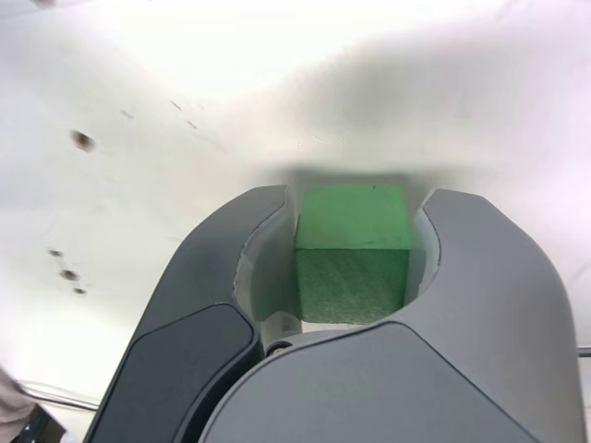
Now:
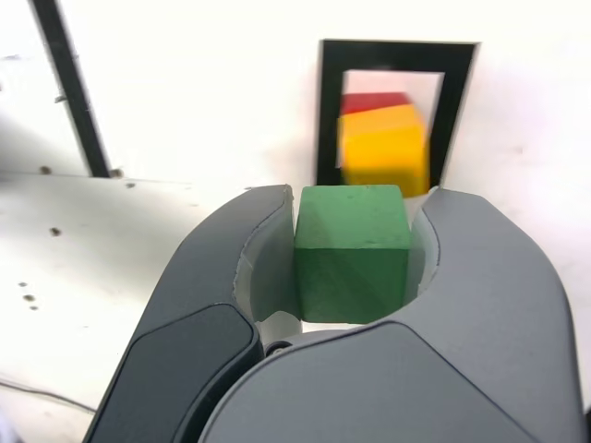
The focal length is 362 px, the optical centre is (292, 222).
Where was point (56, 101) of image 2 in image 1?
out of view
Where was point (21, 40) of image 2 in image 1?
out of view
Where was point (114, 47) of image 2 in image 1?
out of view
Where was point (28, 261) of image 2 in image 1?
[53, 210]
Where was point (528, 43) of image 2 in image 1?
out of view
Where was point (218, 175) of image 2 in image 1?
out of view
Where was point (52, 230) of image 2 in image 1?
[77, 137]
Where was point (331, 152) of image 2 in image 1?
out of view
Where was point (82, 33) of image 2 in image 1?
out of view
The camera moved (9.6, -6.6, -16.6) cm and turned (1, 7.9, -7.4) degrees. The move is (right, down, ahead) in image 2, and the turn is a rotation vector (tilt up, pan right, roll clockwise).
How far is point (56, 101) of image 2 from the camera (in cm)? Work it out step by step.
In image 1: out of view, so can't triangulate
Depth: about 26.9 cm
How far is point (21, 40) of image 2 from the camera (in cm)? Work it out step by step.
In image 1: out of view, so can't triangulate
Depth: about 24.8 cm
